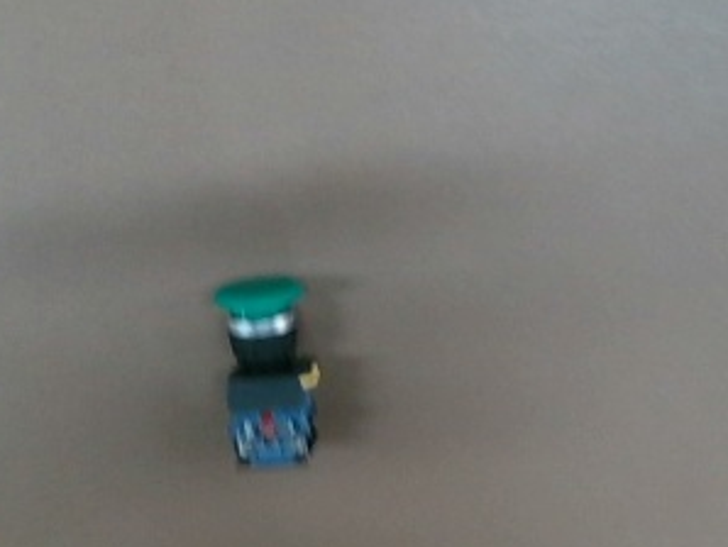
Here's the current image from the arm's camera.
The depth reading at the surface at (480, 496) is 42.8 cm.
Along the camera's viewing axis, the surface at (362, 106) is 40.0 cm out.
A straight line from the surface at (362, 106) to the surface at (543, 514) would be 20.0 cm long.
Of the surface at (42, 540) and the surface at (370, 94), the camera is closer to the surface at (370, 94).
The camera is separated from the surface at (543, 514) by 42.6 cm.
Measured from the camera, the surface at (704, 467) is 41.2 cm away.
